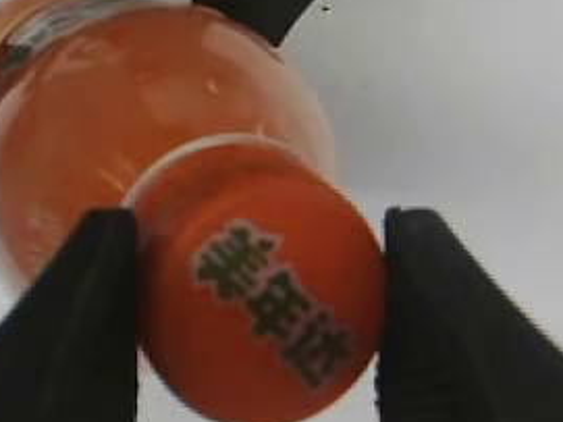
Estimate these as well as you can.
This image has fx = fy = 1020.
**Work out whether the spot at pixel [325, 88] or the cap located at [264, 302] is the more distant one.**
the spot at pixel [325, 88]

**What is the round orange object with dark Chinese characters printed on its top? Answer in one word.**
Cap

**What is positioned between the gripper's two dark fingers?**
an orange bottle cap

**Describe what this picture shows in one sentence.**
A close-up shows an orange bottle with a round orange cap bearing Chinese characters, set between two dark gripper fingers against a pale surface.

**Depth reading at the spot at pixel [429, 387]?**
96 mm

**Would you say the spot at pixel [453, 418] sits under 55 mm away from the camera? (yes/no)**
no

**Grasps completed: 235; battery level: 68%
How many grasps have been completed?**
235 grasps have been completed.

